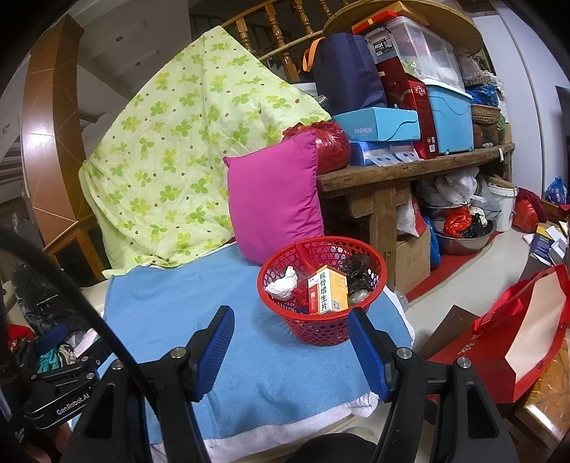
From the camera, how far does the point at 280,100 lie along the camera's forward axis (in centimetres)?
70.5

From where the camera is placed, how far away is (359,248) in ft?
1.460

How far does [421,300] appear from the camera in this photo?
35.47 inches

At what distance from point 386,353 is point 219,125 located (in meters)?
1.036

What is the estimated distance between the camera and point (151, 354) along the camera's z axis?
45.2 centimetres

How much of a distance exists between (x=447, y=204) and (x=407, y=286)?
532 mm

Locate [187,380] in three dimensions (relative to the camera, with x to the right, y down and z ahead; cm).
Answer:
(-4.1, 5.2, 7.0)

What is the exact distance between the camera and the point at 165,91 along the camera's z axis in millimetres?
881

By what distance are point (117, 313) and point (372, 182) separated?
107.0 centimetres

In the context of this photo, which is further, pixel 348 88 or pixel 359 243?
pixel 348 88

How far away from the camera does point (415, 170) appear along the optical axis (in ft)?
2.006

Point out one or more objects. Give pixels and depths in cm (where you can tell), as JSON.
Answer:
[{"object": "basket", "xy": [321, 321], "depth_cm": 30.0}, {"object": "red paper bag", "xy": [513, 338]}, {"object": "cluttered wooden bench", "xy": [410, 167], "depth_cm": 60.1}, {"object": "box", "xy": [328, 290], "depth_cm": 32.5}]

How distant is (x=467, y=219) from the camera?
0.911 meters

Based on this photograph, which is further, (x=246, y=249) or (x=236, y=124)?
(x=236, y=124)

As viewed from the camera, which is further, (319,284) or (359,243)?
(359,243)

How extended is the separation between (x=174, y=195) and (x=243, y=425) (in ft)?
3.794

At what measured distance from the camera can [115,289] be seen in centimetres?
74.7

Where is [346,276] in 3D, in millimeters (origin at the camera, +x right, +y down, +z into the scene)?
(99, 44, 371)
